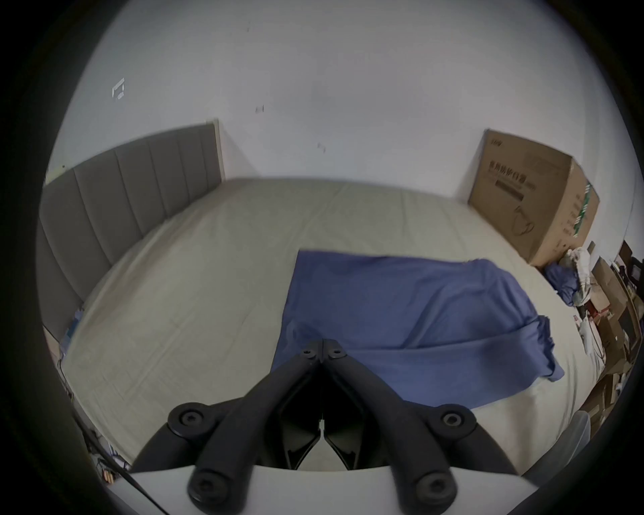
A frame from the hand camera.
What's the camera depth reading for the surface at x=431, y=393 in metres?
0.196 m.
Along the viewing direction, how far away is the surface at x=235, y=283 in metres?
0.352 m.
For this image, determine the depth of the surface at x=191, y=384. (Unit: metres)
0.189 m.
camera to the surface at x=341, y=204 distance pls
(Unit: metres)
0.678 m.
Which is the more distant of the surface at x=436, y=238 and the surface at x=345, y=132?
The surface at x=345, y=132.
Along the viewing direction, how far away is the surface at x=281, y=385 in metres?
0.064 m.
